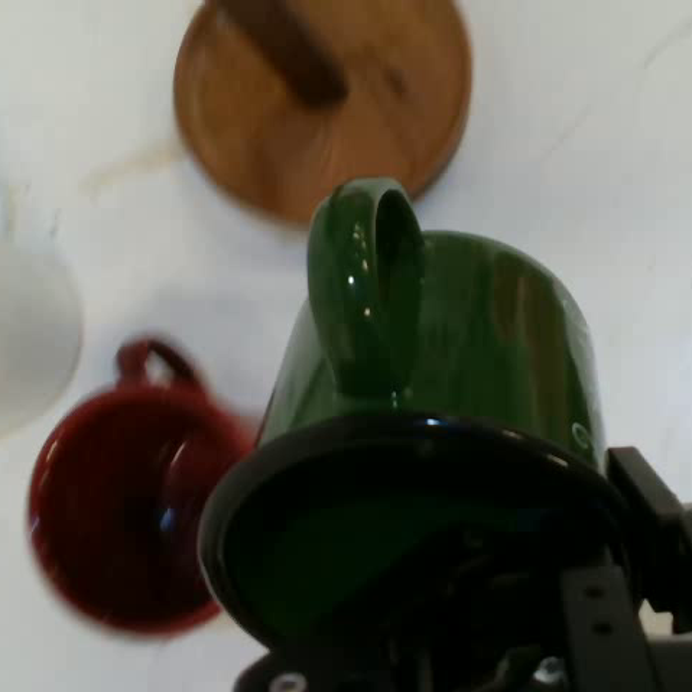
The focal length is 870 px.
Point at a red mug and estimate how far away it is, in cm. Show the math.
Position in the image: (122, 520)
Opposite edges: (108, 628), (165, 342)
Size in the image = sqrt((165 - 108)^2 + (628 - 342)^2) = 292 px
Physical size ≈ 12.3 cm
Distance from the camera = focal length * physical size / size in the image = 870 * 12.3 / 292 = 36.6 cm
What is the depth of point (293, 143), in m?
0.43
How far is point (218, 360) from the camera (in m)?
0.43
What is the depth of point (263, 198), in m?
0.43
